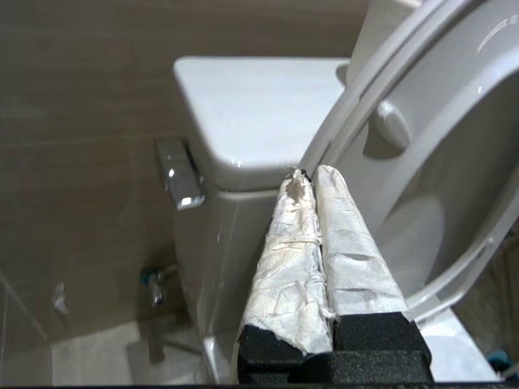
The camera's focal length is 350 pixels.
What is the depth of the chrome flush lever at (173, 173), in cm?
29.4
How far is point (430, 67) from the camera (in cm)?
21.3
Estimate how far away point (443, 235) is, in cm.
44.4
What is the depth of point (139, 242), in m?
0.69
